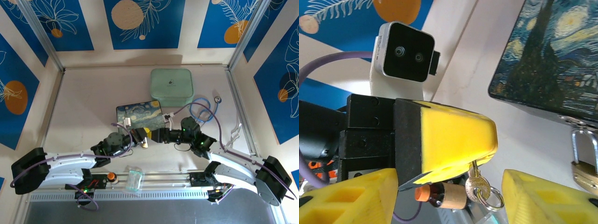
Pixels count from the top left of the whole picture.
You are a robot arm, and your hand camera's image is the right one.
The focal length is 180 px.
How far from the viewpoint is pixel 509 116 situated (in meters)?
0.327

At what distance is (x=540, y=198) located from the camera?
64 mm

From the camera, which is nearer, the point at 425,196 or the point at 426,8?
the point at 425,196

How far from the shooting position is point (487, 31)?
0.497 metres

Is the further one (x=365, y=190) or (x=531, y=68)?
(x=531, y=68)

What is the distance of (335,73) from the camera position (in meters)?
0.594

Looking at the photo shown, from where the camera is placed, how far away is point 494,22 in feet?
1.586

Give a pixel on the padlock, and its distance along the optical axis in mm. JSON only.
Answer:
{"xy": [584, 161], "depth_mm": 203}

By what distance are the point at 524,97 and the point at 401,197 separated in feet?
1.839

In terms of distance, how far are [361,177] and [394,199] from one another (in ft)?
0.075

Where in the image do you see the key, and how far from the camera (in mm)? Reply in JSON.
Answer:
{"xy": [475, 183], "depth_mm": 97}

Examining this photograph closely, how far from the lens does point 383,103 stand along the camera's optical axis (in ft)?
0.439

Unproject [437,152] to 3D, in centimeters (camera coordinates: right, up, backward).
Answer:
(-0.5, -2.0, -9.3)

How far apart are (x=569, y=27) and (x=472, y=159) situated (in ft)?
0.554

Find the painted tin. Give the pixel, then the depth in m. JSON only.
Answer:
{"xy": [551, 61], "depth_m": 0.180}

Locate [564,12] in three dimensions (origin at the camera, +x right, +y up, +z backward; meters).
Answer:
(0.118, 0.101, -0.184)

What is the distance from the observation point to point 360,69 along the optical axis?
0.611 meters

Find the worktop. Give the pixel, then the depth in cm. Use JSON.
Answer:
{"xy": [495, 107], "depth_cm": 36.7}

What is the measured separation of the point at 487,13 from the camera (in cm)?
52.9

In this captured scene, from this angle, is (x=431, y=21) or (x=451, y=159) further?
(x=431, y=21)

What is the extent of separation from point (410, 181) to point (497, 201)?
232mm
